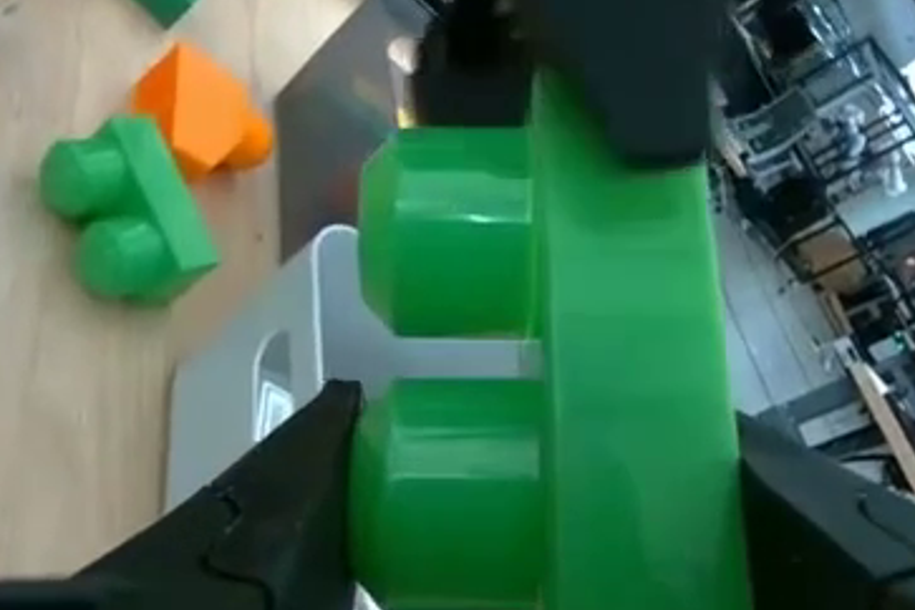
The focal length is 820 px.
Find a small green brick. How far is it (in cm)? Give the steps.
Pixel: (112, 182)
Opposite edges: (91, 137), (165, 303)
Apparent span = √((165 − 91)² + (303 − 137)²) = 182 px
Real span ≈ 6.3 cm
Depth = focal length × real span / apparent span = 820 × 6.3 / 182 = 28.4 cm
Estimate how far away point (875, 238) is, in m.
4.498
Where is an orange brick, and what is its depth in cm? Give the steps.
Pixel: (190, 94)
Opposite edges: (159, 61), (244, 168)
Apparent span = √((244 − 159)² + (168 − 61)²) = 137 px
Real span ≈ 5.7 cm
Depth = focal length × real span / apparent span = 820 × 5.7 / 137 = 34.1 cm
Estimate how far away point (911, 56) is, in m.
4.499
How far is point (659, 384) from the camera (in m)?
0.080
